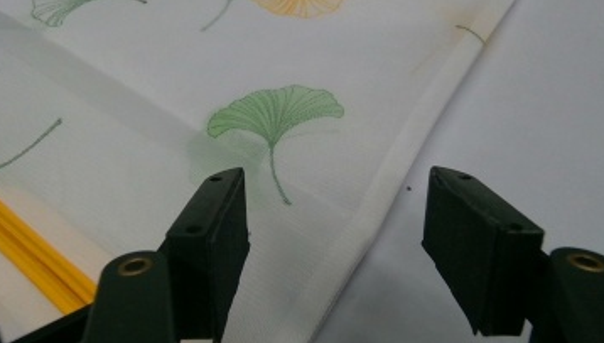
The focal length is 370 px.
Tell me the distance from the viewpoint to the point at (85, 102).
Around 16.3 centimeters
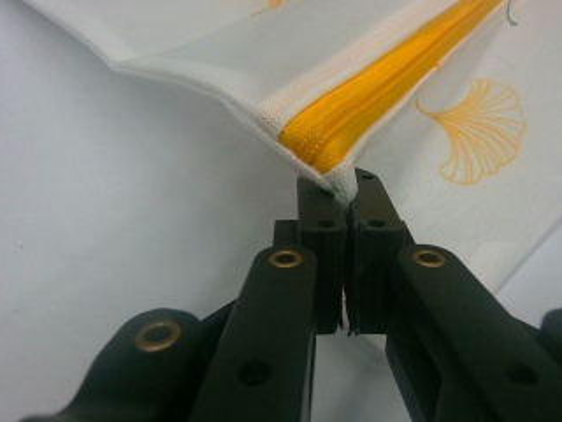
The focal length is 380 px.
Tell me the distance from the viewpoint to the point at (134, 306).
Around 11.6 centimeters
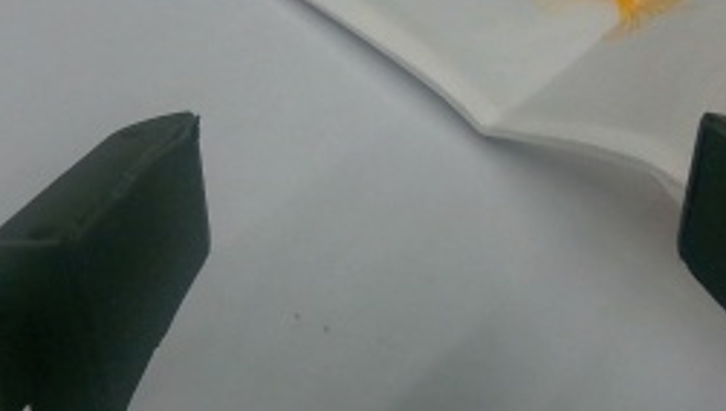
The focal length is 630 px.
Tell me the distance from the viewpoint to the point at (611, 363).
Around 14.3 centimeters
